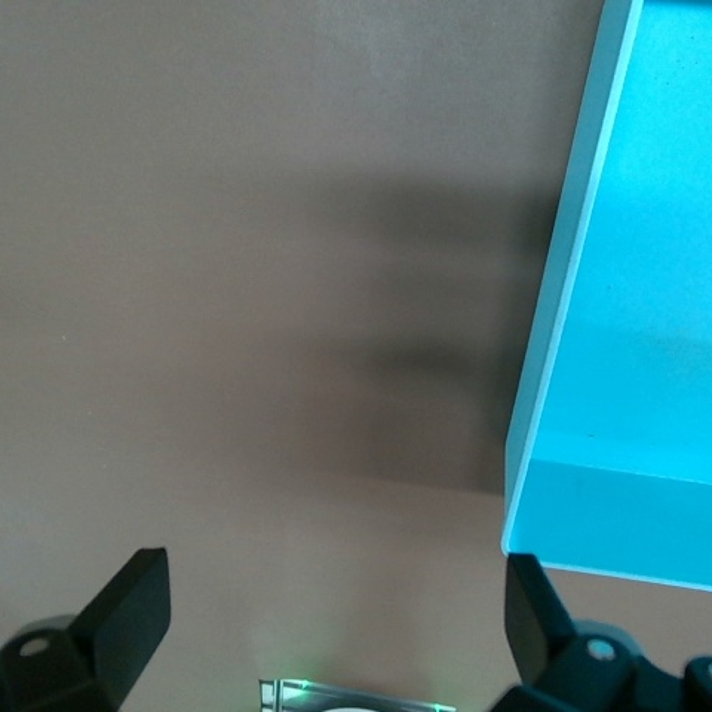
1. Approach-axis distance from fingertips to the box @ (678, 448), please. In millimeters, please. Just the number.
236
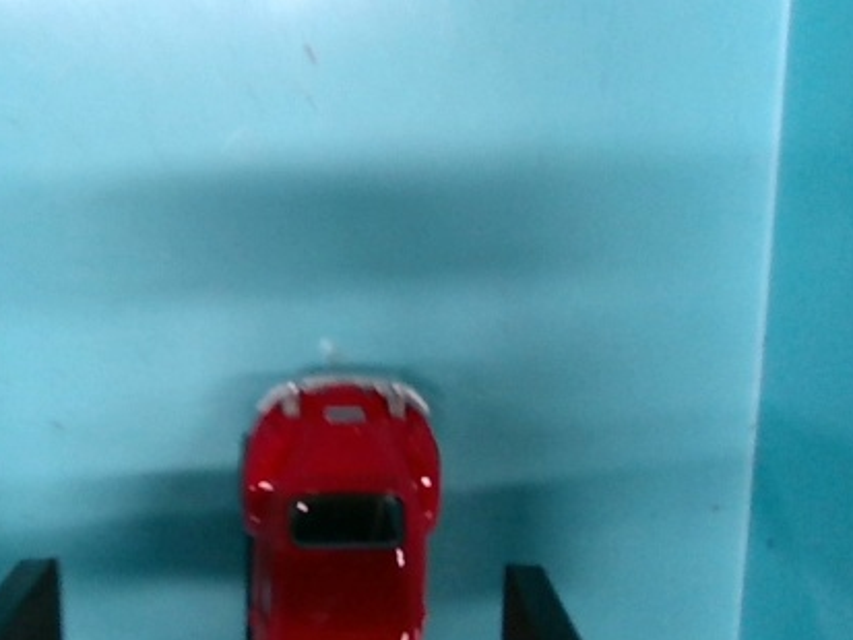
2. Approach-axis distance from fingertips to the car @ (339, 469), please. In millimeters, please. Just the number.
6
